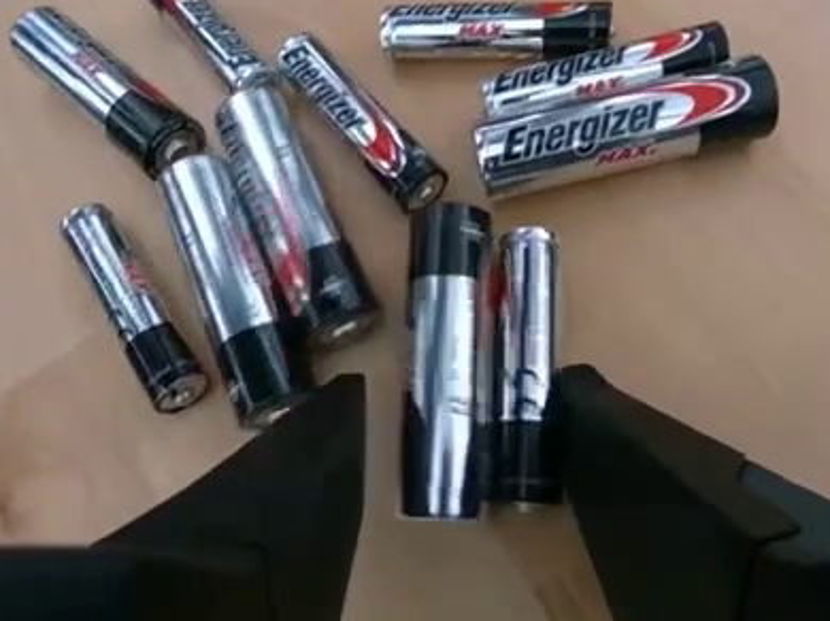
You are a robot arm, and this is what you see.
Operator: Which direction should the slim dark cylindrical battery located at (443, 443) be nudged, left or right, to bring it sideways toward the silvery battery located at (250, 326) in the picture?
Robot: left
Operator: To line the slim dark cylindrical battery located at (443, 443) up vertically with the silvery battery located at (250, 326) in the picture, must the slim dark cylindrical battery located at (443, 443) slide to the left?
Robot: yes
